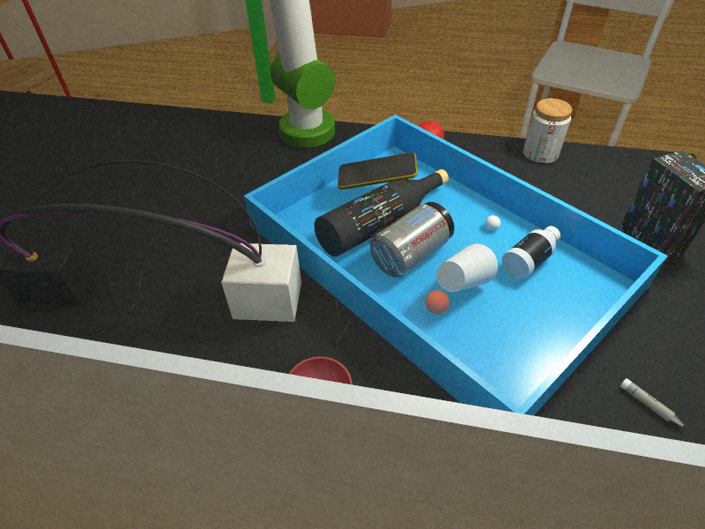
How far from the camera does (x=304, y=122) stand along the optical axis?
1.15 meters

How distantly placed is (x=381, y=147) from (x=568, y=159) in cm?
41.2

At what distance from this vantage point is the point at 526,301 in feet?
2.79

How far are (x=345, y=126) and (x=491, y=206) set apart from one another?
0.42 m

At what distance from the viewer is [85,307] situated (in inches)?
33.99

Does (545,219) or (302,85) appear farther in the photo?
(302,85)

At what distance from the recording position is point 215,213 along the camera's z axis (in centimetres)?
102.1

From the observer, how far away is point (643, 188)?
2.886 feet

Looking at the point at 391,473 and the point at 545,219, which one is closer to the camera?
the point at 391,473

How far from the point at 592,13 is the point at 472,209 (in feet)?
6.52

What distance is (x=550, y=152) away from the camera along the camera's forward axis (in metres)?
1.08

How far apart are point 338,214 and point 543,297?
36.9cm

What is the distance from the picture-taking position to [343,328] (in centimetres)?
82.2

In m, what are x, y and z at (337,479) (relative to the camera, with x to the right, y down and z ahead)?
(-0.017, 0.255, 0.609)

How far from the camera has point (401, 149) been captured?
115.2cm

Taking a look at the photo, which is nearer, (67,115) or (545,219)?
(545,219)

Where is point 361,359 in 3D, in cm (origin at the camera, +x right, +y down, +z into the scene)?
(1.4, 14.5, 78.2)
